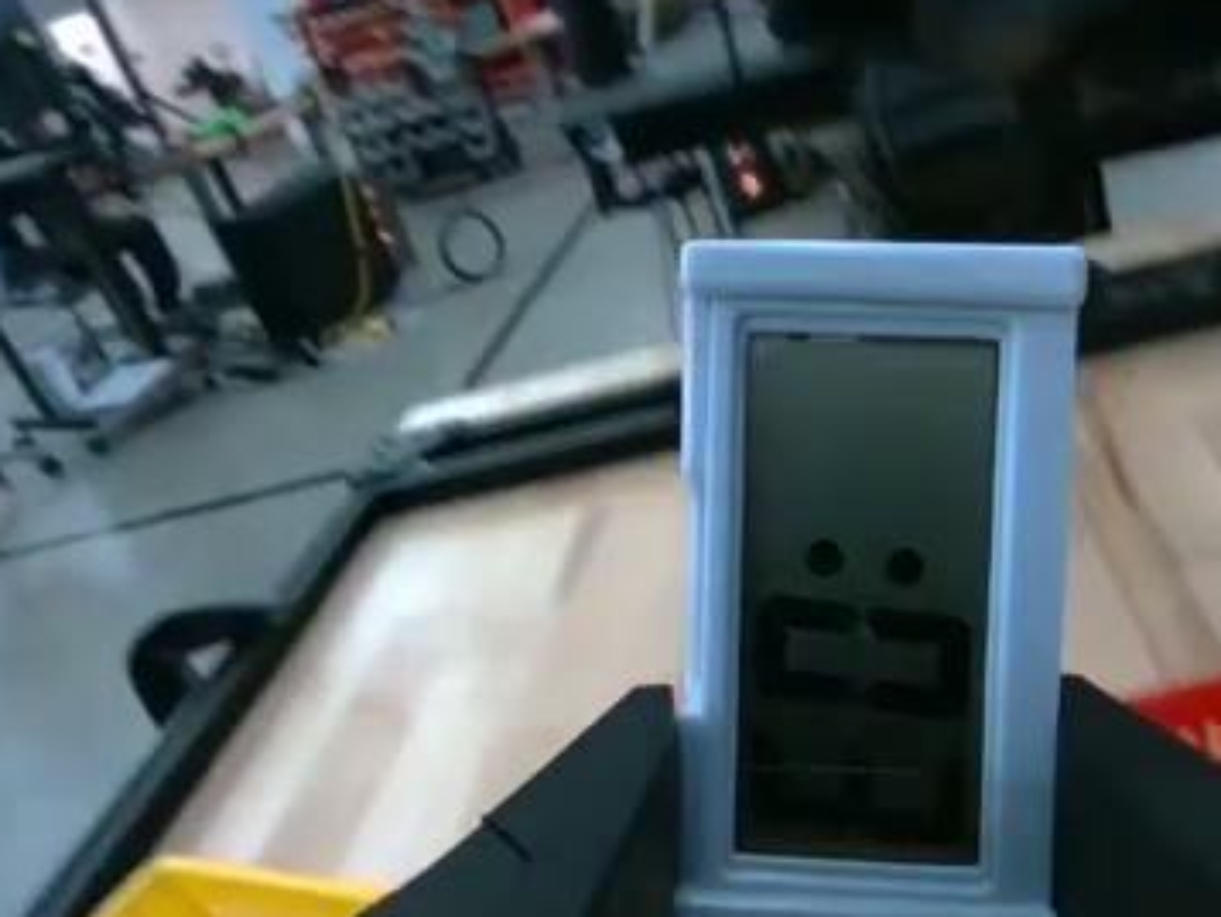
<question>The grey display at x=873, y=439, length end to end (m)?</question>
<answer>Around 0.042 meters long.</answer>
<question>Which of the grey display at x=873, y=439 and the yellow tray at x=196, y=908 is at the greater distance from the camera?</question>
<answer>The yellow tray, I'd say.</answer>
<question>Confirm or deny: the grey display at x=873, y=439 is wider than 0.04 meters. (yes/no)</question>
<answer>No.</answer>
